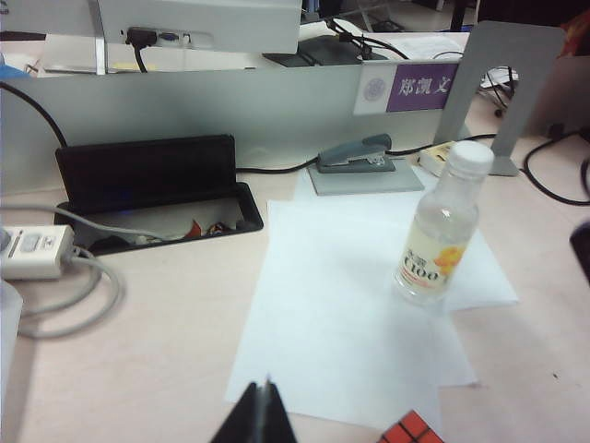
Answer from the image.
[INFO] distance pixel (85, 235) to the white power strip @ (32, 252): 9 cm
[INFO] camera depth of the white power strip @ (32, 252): 46 cm
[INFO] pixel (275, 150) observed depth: 70 cm
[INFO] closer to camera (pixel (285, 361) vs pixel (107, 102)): Pixel (285, 361)
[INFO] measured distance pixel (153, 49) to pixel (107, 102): 19 cm
